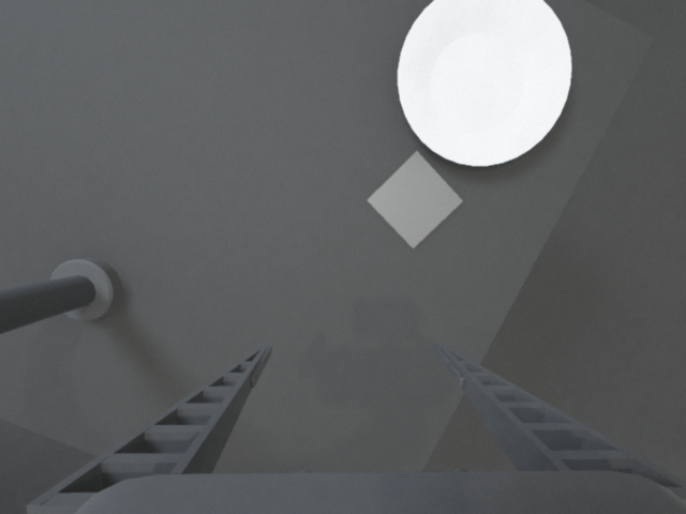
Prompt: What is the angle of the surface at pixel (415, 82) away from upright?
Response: 65 deg.

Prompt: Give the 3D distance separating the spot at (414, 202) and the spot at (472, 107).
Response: 150 mm.

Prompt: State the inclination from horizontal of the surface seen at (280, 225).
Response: 0 deg.

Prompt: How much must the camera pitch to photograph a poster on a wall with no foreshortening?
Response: 83 deg.

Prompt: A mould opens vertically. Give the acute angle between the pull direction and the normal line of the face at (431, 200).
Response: 0 deg.

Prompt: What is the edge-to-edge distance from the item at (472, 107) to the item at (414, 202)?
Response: 22 mm.

